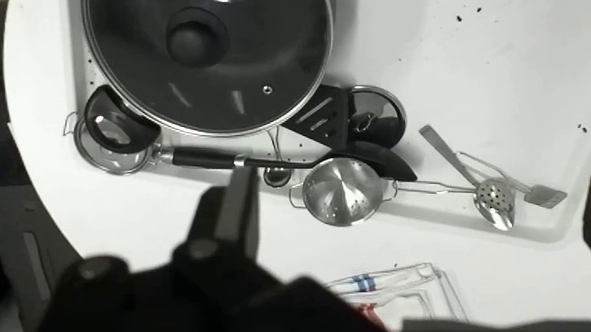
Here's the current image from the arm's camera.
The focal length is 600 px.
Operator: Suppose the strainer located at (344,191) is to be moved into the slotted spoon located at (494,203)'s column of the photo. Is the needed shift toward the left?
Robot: no
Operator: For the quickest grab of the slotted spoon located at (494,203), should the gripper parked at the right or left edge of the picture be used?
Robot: right
